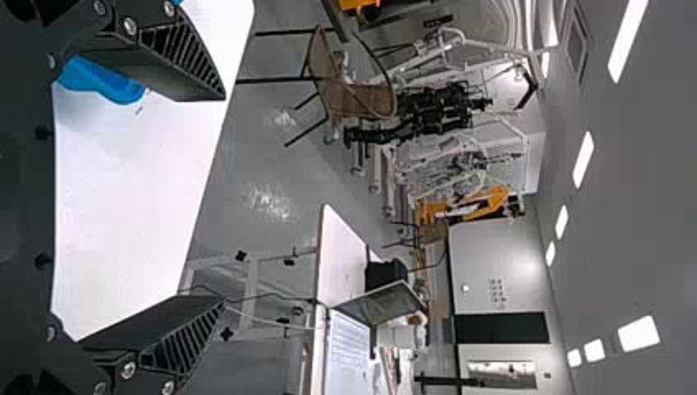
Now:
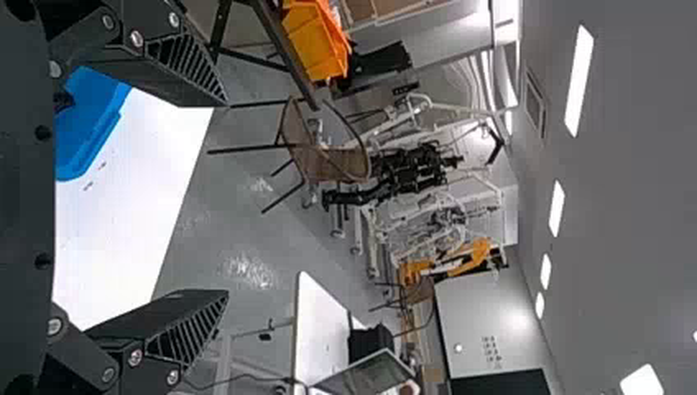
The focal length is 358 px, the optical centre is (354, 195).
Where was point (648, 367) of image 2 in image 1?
[649, 318]
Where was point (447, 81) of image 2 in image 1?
[484, 15]
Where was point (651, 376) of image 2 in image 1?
[651, 325]
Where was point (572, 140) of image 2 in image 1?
[613, 88]
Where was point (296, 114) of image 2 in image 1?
[323, 45]
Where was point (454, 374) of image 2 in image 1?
[458, 311]
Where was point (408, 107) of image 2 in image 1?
[439, 43]
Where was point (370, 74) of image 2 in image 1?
[401, 3]
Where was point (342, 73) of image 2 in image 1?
[375, 2]
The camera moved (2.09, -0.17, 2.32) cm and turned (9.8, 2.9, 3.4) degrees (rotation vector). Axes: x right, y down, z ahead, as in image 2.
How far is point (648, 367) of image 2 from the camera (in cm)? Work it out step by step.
Match in image 1: (649, 318)
Lens distortion: small
With the camera's turn undone = (649, 318) rotated by (-9.8, -2.9, -3.4) degrees = (648, 366)
Shift in y = 366 − 367 = -1 px, too small to triangulate
Estimated depth ≈ 354.1 cm
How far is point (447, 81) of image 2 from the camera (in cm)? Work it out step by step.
Match in image 1: (484, 15)
Lens distortion: small
With the camera's turn undone = (484, 15) rotated by (-9.8, -2.9, -3.4) degrees = (448, 82)
Shift in x = 448 − 447 = 1 px, too small to triangulate
Estimated depth ≈ 498.9 cm
